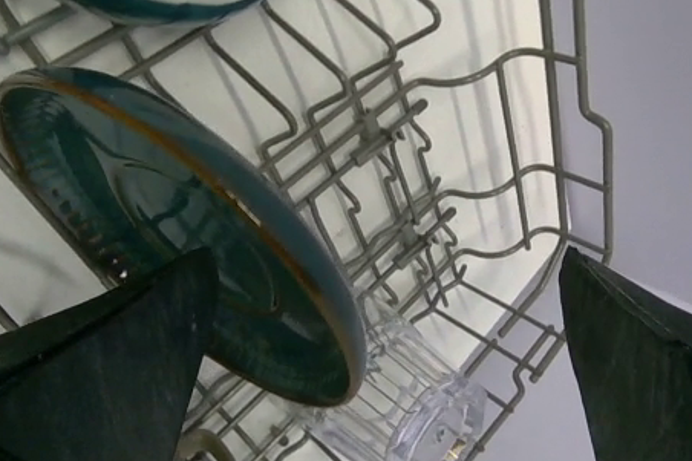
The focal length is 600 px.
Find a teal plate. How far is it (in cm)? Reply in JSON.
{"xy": [135, 176], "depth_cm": 18.5}
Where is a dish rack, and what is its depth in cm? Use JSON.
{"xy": [362, 130], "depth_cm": 32.1}
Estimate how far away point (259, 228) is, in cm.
13.5
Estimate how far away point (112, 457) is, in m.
0.10
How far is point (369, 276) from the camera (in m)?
0.36
